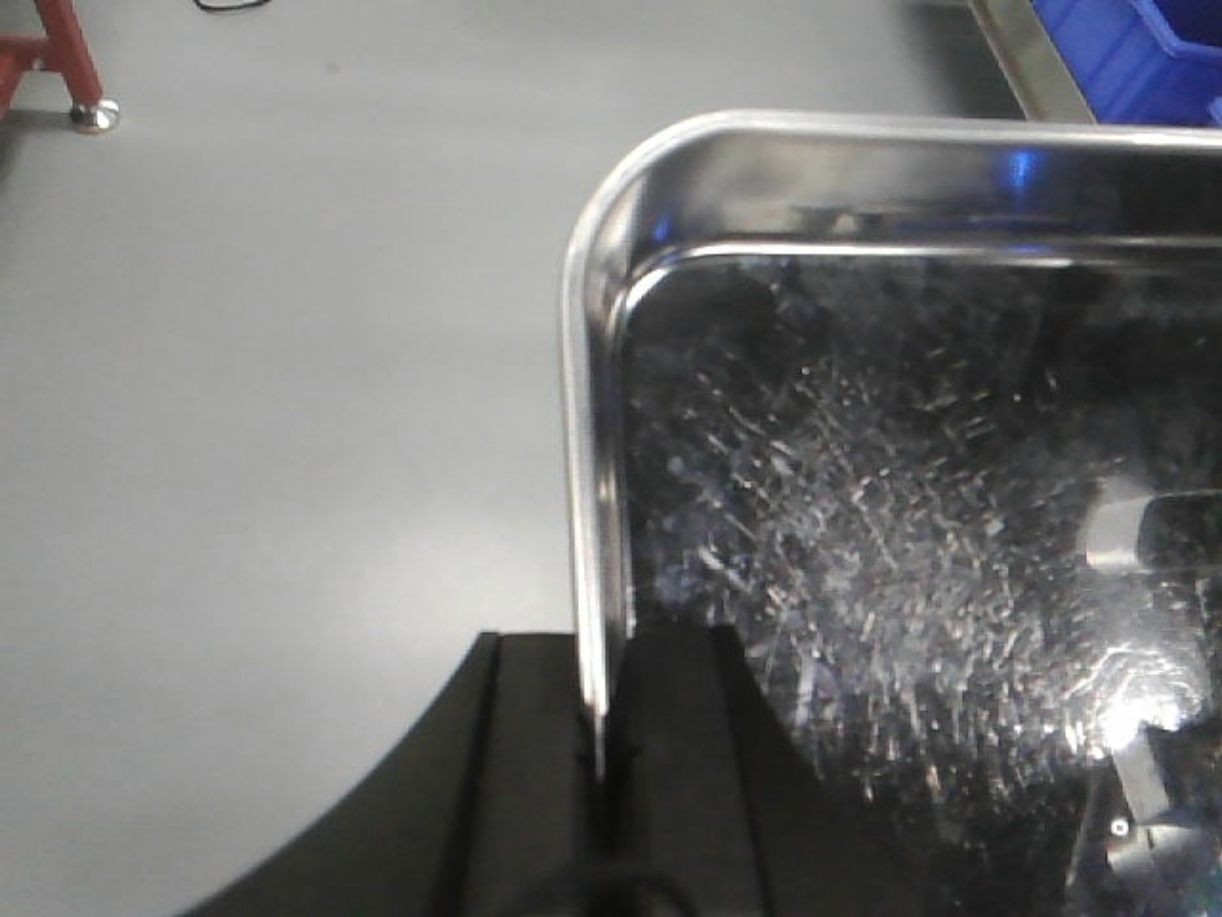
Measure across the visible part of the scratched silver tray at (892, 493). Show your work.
Real span ≈ 13.6 cm
Opposite edges: (892, 123), (892, 847)
Apparent span = 847 - 123 = 724 px
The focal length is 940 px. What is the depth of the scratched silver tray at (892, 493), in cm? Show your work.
Distance from the camera = focal length * real span / apparent span = 940 * 13.6 / 724 = 17.7 cm
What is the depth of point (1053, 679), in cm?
16.1
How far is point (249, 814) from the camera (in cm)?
110.6
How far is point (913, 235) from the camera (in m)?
0.189
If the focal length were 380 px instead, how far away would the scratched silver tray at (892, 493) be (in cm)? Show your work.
Distance from the camera = focal length * real span / apparent span = 380 * 13.6 / 724 = 7.1 cm
